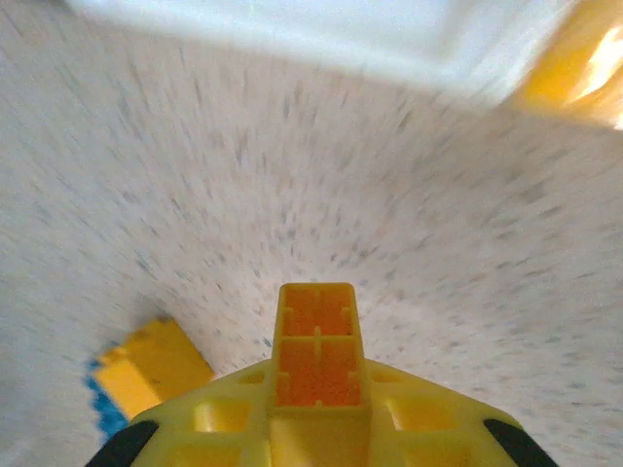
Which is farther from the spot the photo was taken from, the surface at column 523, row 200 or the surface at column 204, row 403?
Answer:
surface at column 523, row 200
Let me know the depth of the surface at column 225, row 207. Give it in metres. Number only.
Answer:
0.155
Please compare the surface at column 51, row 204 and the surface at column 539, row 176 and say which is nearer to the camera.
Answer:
surface at column 539, row 176
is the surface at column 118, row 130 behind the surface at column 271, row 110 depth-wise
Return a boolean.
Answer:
True
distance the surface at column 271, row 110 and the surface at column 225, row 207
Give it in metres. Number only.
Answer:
0.045
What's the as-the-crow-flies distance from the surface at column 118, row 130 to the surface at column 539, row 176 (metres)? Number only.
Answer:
0.159
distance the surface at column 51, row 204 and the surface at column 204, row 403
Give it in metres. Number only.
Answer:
0.174
